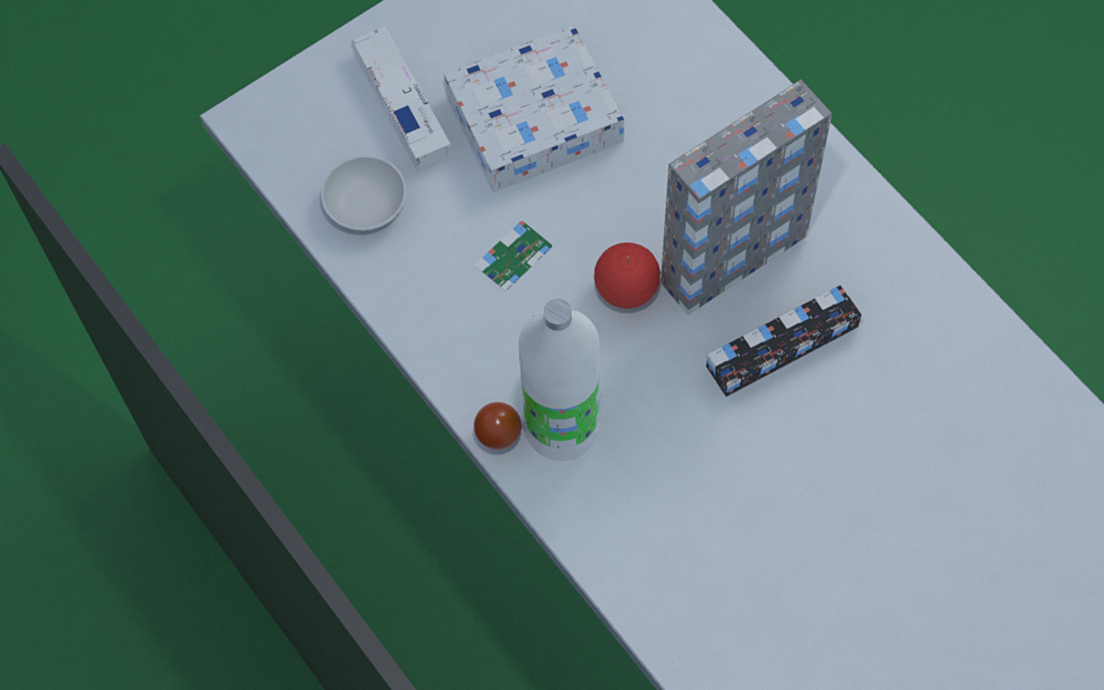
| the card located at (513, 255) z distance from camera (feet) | 8.1 |
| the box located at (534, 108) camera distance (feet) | 8.1 |
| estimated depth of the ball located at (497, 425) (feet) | 7.6 |
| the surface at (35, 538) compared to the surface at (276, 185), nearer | surface at (276, 185) |
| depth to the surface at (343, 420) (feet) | 10.6 |
